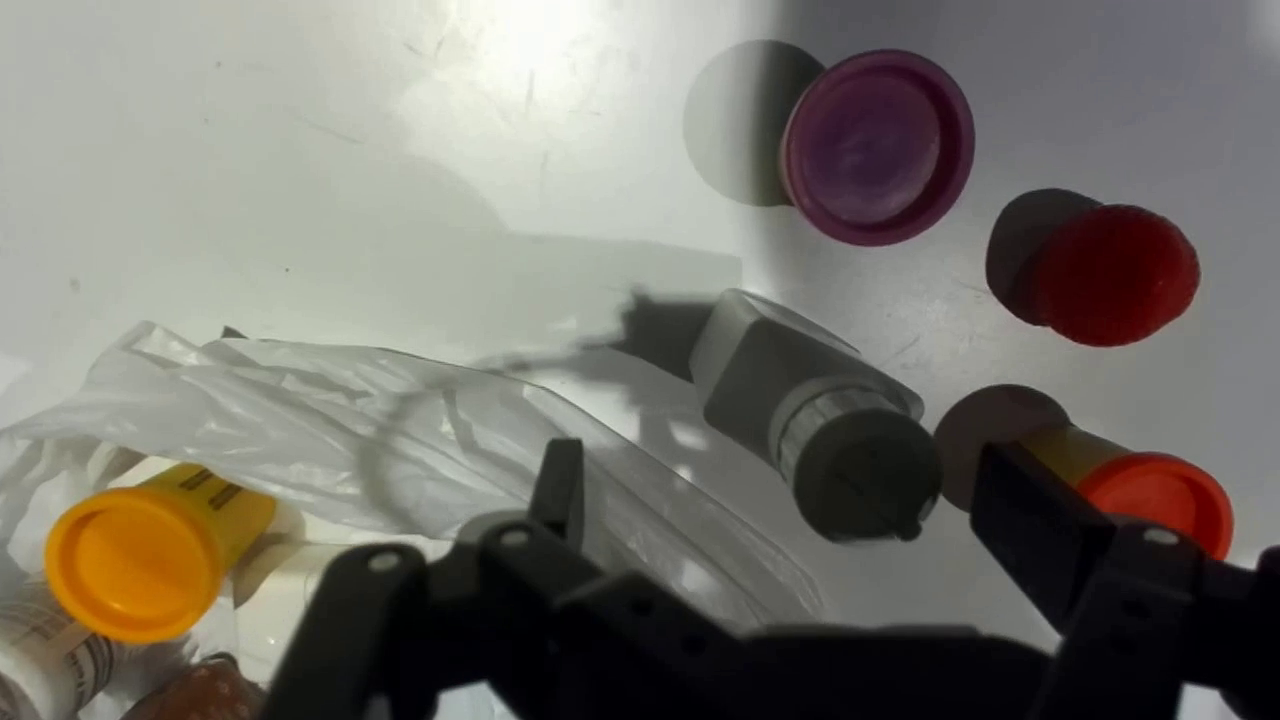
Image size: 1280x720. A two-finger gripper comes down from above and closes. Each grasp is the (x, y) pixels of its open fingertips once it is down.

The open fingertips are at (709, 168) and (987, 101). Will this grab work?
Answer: Yes

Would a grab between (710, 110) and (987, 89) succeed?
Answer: Yes

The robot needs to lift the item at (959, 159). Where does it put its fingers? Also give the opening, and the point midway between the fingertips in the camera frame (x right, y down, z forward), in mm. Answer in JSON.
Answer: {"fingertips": [[711, 170], [984, 158]], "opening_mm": 84, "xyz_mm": [63, -61, 225]}

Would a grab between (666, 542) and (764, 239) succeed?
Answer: No

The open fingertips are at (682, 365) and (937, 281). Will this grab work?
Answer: No

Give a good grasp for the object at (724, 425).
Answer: [[765, 519], [864, 316]]

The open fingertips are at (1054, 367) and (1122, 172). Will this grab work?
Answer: Yes

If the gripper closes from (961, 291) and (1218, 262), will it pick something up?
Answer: Yes

